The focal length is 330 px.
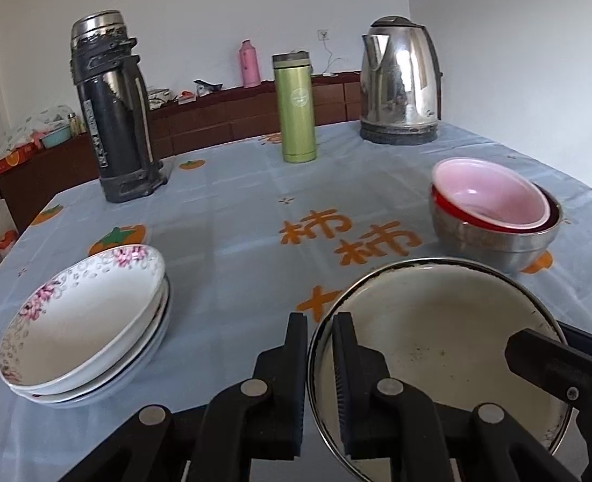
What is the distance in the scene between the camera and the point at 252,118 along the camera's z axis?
2122 millimetres

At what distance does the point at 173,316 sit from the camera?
26.8cm

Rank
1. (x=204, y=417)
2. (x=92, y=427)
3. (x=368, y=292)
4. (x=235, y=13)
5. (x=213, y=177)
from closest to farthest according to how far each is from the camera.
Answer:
(x=204, y=417)
(x=368, y=292)
(x=92, y=427)
(x=213, y=177)
(x=235, y=13)

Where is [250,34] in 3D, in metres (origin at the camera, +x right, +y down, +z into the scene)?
(-0.366, -1.543, 2.128)

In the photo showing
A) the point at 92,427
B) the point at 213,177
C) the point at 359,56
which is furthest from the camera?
the point at 359,56

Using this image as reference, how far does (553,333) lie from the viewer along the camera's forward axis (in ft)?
0.34

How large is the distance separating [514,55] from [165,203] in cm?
199.2

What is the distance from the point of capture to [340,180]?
1.512 ft

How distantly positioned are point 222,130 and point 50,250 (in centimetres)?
187.4

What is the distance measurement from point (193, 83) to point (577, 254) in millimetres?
2558

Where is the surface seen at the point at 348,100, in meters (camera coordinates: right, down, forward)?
(0.358, -0.987, 2.160)

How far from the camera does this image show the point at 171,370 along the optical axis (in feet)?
0.72

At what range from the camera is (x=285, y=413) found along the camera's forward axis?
0.07 meters

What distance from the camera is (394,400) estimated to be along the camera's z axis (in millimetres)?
71

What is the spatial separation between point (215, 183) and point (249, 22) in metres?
2.20

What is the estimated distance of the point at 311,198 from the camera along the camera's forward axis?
42.3 centimetres

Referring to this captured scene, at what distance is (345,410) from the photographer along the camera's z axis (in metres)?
0.07

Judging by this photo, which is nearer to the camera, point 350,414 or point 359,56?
point 350,414

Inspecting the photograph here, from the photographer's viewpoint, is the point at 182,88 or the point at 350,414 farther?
the point at 182,88

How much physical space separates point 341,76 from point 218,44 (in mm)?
970

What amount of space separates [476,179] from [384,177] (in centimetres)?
16.8

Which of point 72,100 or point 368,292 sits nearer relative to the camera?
point 368,292

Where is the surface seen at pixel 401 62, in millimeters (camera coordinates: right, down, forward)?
(188, -325, 519)
